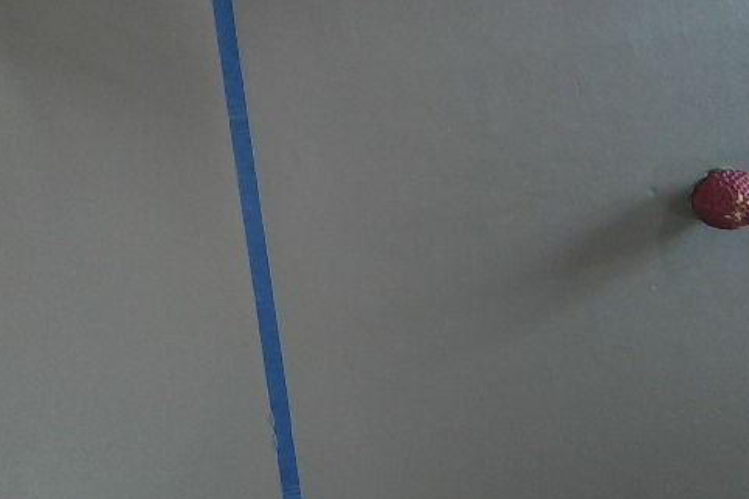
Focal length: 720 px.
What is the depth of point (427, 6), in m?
0.36
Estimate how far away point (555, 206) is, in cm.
37.1
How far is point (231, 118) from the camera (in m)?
0.37
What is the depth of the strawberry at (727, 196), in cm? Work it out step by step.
Physical size ≈ 2.9 cm
Edge pixels: (727, 169), (727, 228)
Apparent size = 228 − 169 = 59 px
Distance from the camera = focal length × physical size / apparent size = 720 × 2.9 / 59 = 35.4 cm
